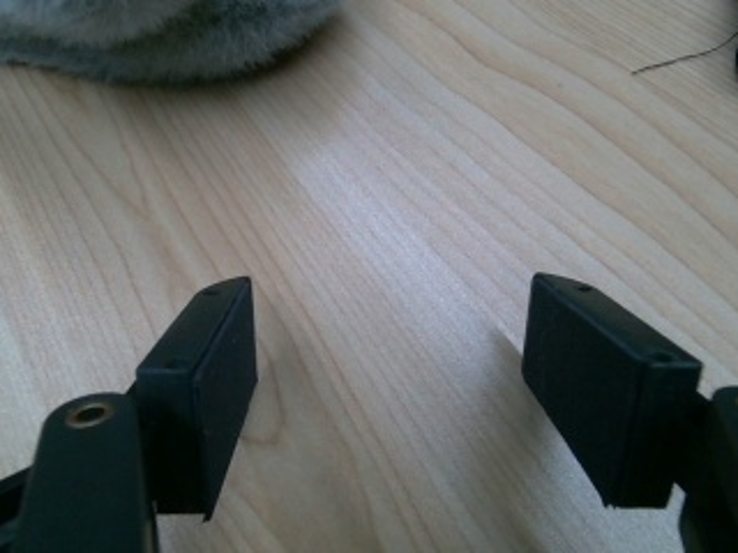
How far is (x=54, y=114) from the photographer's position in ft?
0.46

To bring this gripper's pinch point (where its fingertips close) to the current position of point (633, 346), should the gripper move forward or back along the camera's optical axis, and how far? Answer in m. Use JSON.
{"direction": "back", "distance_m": 0.046}

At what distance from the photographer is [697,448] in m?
0.06

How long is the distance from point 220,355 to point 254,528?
4.2 centimetres

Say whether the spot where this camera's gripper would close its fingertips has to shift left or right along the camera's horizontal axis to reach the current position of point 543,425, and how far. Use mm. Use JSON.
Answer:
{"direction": "right", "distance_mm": 31}

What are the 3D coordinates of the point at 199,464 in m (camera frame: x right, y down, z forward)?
(-0.022, 0.024, 0.063)

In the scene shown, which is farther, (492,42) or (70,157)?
(492,42)

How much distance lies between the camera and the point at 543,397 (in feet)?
0.32

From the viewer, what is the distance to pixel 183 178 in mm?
130

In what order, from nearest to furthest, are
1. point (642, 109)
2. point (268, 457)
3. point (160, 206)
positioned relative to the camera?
point (268, 457), point (160, 206), point (642, 109)

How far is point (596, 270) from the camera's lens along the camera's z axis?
12.1 centimetres

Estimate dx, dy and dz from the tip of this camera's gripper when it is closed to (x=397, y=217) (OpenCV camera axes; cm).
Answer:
(0.3, -2.1, 1.4)

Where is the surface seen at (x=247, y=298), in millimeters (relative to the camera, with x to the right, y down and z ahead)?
(-21, 4, 87)

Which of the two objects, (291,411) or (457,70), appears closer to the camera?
(291,411)

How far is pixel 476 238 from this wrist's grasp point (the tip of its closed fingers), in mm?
29

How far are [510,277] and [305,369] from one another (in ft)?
0.17

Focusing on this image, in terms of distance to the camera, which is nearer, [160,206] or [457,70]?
[160,206]

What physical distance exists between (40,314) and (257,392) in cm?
5.4

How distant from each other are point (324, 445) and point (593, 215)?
0.09 metres

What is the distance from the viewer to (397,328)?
0.11 metres

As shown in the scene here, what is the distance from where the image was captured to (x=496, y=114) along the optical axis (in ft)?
0.47

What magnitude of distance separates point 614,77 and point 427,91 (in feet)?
0.19

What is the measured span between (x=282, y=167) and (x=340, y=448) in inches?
2.90

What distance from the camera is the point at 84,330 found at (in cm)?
10.9

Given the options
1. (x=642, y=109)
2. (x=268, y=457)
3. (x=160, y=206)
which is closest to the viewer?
(x=268, y=457)

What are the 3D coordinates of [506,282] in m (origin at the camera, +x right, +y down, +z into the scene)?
(0.032, 0.001, 0.119)

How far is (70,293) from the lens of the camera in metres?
0.11
